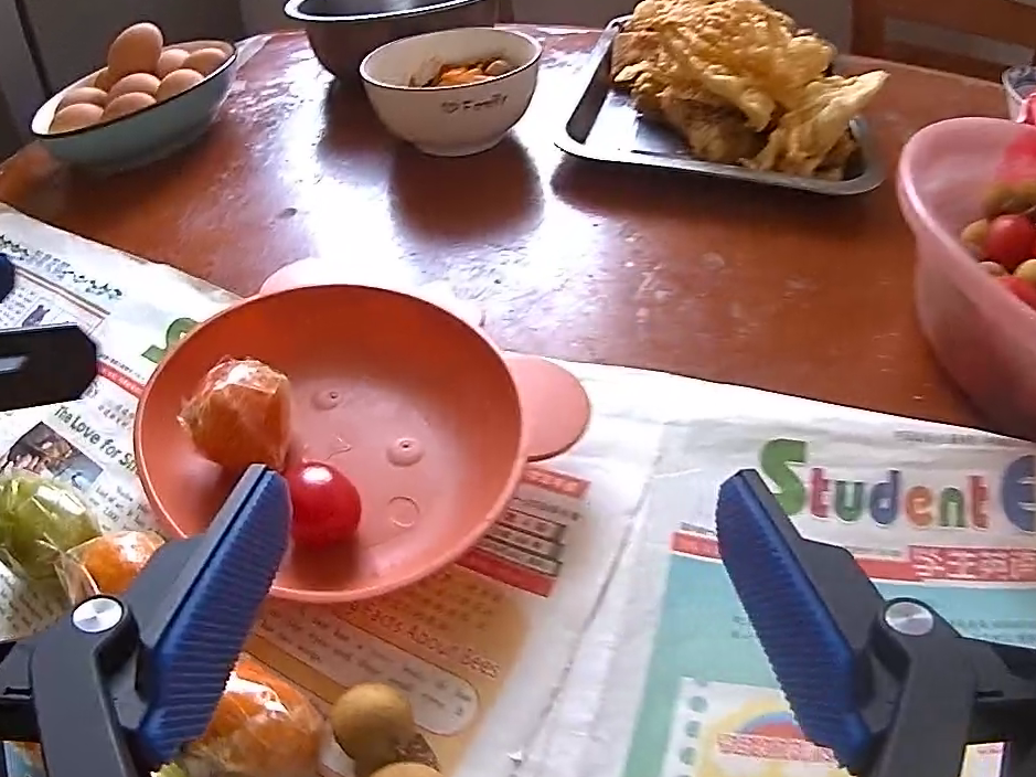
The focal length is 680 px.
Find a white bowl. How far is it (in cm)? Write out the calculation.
Location: (439, 117)
Edges: (366, 91), (533, 91)
Span in the image = 533 − 366 = 167 px
Actual span ≈ 10.0 cm
Distance from the camera = focal length × actual span / span in the image = 680 × 10.0 / 167 = 40.7 cm
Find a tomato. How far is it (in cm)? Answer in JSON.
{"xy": [322, 501], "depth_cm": 20.4}
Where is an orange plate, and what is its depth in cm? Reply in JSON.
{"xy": [402, 396], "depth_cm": 26.4}
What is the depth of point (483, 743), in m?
0.164
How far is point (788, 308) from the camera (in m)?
0.295
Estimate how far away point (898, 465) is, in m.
0.211
